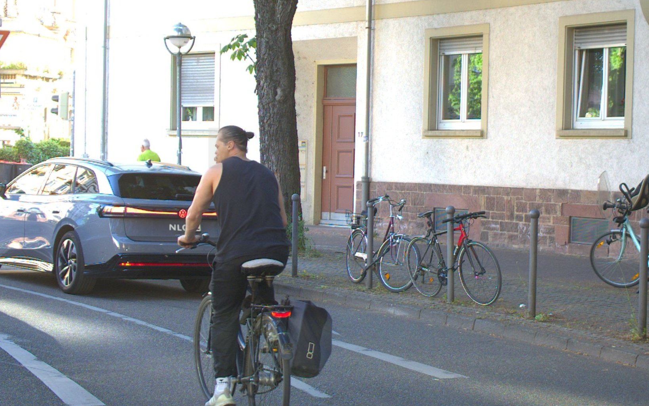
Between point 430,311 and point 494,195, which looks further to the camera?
point 494,195

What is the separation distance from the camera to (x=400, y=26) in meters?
23.3

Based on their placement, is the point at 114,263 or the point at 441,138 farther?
the point at 441,138

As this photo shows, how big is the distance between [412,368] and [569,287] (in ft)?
19.7

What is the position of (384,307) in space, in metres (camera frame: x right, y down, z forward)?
(0.65, 1.13, 14.74)

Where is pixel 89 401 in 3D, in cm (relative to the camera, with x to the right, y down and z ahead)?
(-149, 125, 867)

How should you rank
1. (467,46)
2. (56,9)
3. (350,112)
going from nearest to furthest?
(467,46) → (350,112) → (56,9)

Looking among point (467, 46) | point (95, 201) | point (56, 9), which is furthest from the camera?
point (56, 9)

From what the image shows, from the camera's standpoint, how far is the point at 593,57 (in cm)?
2028

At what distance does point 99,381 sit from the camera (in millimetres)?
9394

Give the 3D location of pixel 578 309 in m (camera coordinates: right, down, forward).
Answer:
(2.60, 1.08, 13.86)

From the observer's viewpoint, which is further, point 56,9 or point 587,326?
point 56,9

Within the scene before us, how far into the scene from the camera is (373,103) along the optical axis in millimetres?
23769

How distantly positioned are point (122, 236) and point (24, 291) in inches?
61.3

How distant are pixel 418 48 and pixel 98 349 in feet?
42.8

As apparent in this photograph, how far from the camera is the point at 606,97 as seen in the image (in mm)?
20483

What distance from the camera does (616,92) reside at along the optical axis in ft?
64.8

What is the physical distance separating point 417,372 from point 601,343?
225cm

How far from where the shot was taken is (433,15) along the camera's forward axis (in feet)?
74.3

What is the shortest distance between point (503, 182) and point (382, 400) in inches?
511

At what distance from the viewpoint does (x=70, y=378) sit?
31.3 ft

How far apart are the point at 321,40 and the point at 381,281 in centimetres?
982

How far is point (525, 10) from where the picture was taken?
68.9ft
